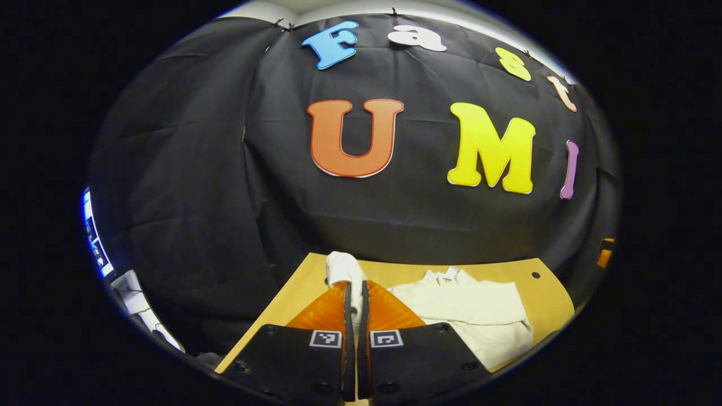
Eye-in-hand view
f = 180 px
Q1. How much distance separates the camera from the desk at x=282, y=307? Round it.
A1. ~15 in

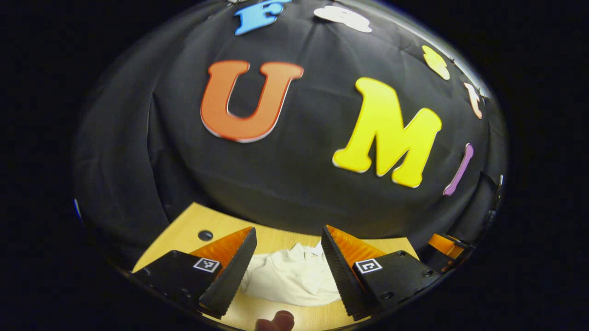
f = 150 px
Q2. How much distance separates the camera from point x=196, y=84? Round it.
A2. ~11 in

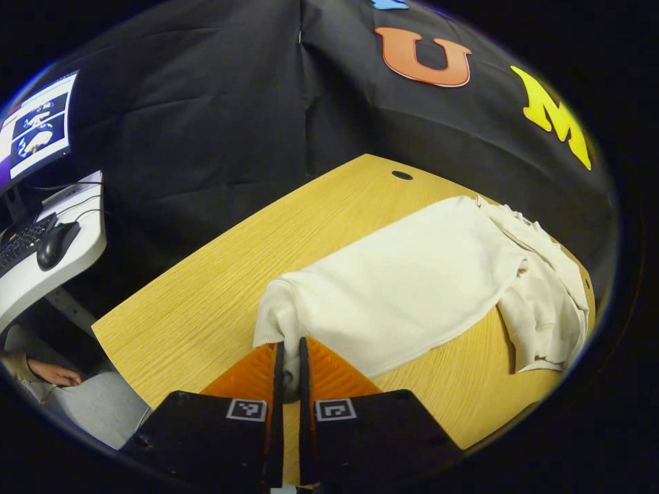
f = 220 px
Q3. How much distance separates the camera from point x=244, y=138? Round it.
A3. ~22 in

